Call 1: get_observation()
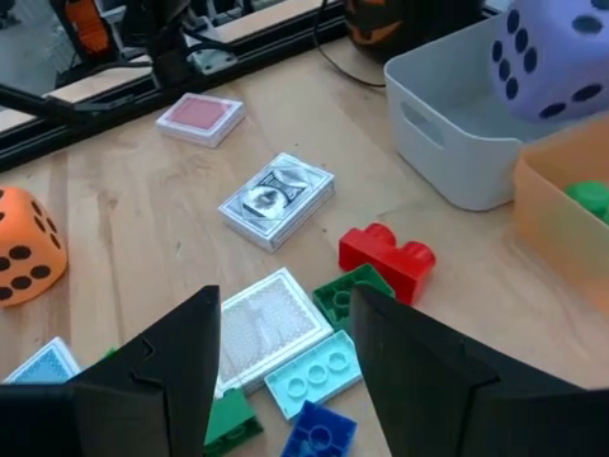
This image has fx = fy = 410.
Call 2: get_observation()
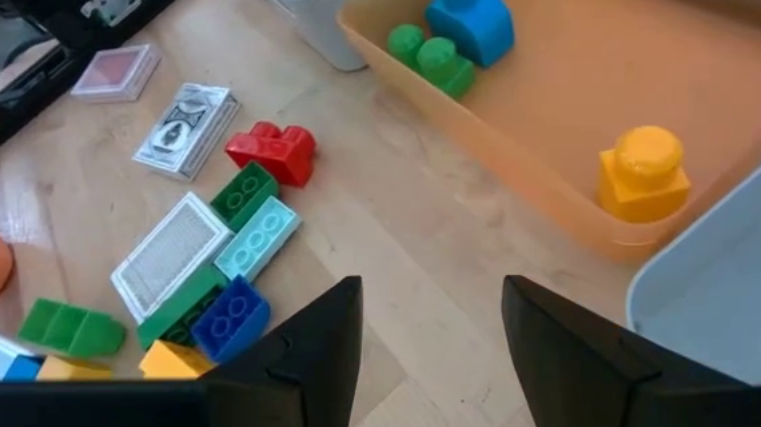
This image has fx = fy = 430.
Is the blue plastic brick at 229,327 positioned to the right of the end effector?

no

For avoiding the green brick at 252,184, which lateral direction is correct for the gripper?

right

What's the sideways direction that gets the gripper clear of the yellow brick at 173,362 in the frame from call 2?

right

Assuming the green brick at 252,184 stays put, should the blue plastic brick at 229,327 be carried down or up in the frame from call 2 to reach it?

up

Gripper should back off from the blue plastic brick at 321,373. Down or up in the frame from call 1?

up

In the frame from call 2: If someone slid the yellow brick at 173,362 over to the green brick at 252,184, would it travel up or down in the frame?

up

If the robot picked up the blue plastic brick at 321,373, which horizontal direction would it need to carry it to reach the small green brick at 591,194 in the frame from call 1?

right

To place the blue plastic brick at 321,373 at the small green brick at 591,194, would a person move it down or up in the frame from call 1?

up

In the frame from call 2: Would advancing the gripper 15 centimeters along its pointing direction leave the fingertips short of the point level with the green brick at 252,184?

yes

